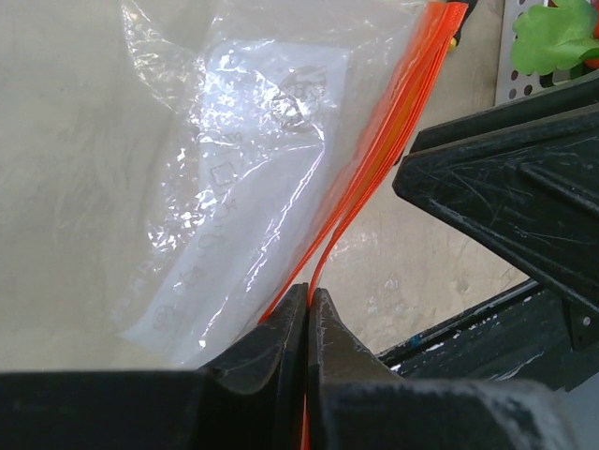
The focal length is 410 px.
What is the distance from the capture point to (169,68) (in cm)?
25.2

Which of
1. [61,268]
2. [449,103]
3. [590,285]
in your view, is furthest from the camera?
[449,103]

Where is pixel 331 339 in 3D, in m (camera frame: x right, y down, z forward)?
(0.008, 0.026, 0.093)

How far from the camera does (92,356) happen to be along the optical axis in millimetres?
257

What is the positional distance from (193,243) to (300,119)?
113 mm

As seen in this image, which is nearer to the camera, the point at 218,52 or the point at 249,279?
the point at 218,52

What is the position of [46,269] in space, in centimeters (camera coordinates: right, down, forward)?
(-14.6, 2.6, 24.3)

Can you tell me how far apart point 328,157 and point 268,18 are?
0.101m

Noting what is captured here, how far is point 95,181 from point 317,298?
180 mm

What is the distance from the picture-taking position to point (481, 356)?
1.187 ft

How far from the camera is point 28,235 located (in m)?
0.238

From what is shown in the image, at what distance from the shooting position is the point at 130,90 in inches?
9.69

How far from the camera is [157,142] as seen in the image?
0.835 ft

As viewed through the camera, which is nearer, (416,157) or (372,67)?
(416,157)

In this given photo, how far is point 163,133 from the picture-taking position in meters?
0.255

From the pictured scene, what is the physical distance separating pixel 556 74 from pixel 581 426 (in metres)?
0.387

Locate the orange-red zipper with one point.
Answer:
(387, 141)

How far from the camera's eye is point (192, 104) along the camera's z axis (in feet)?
0.848

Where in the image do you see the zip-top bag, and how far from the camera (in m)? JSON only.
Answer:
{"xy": [238, 187], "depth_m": 0.276}
